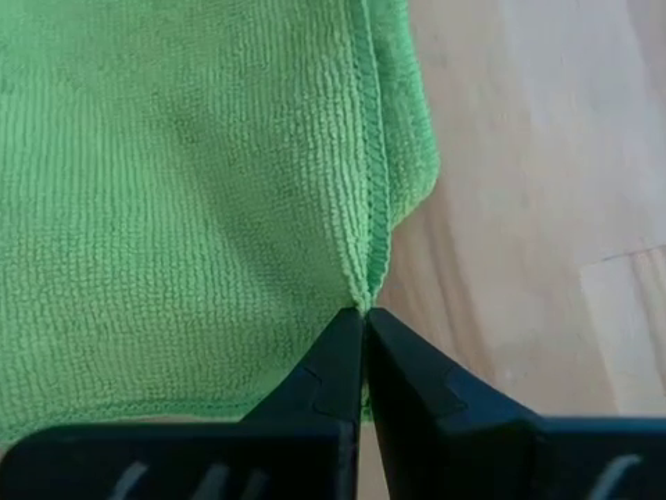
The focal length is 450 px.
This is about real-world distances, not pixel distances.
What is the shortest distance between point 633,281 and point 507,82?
0.07 m

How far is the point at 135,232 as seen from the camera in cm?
12.4

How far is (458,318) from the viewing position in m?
0.14

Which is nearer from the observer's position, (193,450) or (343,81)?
(193,450)

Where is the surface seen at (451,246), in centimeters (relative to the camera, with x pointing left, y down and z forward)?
(-3.6, -0.1, 13.8)

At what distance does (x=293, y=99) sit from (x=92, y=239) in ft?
0.22

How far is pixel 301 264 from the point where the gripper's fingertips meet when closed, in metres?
0.03

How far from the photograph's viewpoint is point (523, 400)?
0.13 meters

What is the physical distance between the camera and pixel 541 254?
140 mm

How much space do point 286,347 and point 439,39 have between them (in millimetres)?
109

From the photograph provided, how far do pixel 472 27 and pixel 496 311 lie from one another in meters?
0.09

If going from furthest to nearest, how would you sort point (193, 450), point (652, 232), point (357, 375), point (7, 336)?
point (652, 232) > point (7, 336) > point (357, 375) > point (193, 450)

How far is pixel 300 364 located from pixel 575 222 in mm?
109

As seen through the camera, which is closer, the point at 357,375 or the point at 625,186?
the point at 357,375

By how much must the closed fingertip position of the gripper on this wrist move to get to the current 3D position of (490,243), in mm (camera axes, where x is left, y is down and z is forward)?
(-41, -21, 30)

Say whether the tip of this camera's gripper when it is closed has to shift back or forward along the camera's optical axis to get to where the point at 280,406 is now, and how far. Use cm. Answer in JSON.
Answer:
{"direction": "back", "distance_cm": 4.8}

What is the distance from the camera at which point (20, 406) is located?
116mm

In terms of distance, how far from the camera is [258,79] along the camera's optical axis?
0.422 ft

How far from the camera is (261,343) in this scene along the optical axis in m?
0.12

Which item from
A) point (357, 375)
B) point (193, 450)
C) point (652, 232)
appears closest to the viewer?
point (193, 450)

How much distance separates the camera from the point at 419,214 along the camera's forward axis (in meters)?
0.14

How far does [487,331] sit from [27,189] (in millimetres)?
139

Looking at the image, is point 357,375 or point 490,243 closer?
point 357,375

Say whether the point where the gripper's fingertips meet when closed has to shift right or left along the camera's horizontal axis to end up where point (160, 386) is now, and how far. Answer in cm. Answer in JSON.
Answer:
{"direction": "left", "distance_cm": 5.5}

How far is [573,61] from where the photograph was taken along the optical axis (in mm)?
150

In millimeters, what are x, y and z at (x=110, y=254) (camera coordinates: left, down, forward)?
(62, 1, 122)

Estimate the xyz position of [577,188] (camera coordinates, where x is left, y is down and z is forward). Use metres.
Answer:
(-0.077, -0.020, 0.144)
